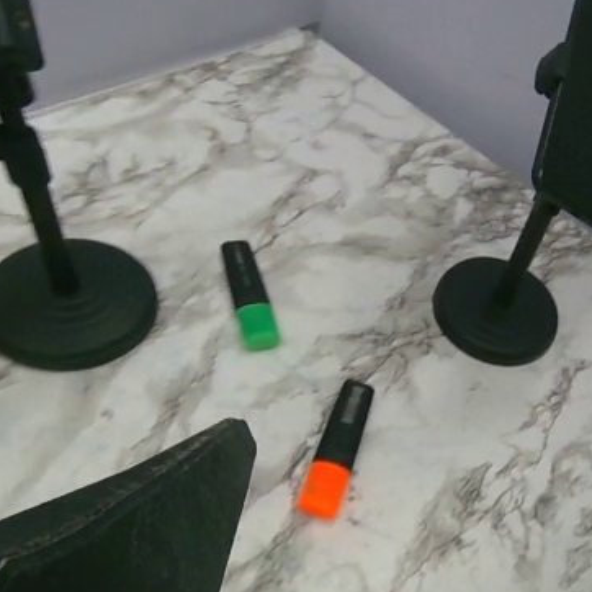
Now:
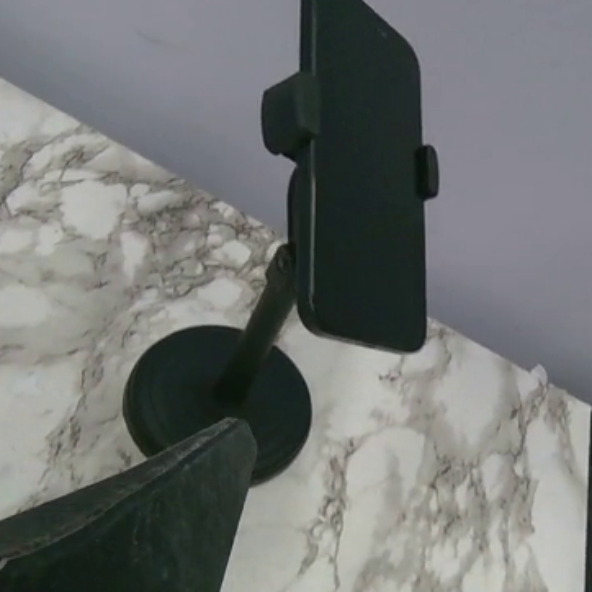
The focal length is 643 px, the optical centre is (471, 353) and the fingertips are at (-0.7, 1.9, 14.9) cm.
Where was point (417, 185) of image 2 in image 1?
out of view
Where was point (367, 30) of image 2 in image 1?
out of view
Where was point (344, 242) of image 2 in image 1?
[569, 145]
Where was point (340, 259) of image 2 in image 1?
[564, 153]
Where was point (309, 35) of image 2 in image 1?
[573, 22]
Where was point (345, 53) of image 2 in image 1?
out of view
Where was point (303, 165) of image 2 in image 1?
[553, 99]
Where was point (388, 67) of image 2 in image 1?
out of view
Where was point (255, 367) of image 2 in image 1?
[517, 286]
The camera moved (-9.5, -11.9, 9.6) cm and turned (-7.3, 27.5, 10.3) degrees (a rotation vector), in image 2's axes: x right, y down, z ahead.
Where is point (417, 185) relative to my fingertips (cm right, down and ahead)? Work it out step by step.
Same point in image 1: out of view, so can't triangulate
Depth ≈ 28.6 cm
Right of the camera = (x − centre x) × depth / focal length = (417 − 471) × 28.6 / 643 = -2.4 cm
Down from the camera = (y − centre y) × depth / focal length = (185 − 353) × 28.6 / 643 = -7.5 cm
Offset = (right, down, depth) − fingertips = (-2.4, -7.5, 28.6) − (-0.7, 1.9, 14.9) = (-1.7, -9.4, 13.7) cm
Between the fingers? no
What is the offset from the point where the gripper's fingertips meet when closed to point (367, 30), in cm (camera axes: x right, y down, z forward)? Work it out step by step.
Same point in image 1: out of view, so can't triangulate
Depth ≈ 26.7 cm
Right of the camera = (x − centre x) × depth / focal length = (367 − 471) × 26.7 / 643 = -4.3 cm
Down from the camera = (y − centre y) × depth / focal length = (30 − 353) × 26.7 / 643 = -13.4 cm
Offset = (right, down, depth) − fingertips = (-4.3, -13.4, 26.7) − (-0.7, 1.9, 14.9) = (-3.6, -15.3, 11.8) cm
Between the fingers? no
